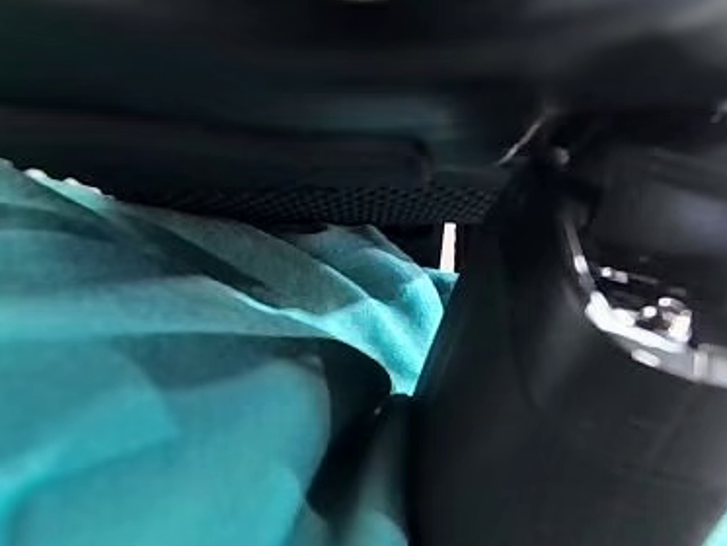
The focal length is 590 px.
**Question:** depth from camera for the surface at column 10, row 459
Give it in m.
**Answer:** 0.053 metres or so.

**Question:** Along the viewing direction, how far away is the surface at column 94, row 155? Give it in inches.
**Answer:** Looks like 2.6 inches.

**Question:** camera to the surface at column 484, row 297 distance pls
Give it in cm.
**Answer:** That's 6.2 centimetres.

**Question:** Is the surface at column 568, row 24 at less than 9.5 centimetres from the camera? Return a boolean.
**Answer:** true

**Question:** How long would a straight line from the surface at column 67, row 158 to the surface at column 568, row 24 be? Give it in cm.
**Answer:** Roughly 5.2 centimetres.

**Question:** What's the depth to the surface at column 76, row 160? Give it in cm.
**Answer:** About 6.6 centimetres.

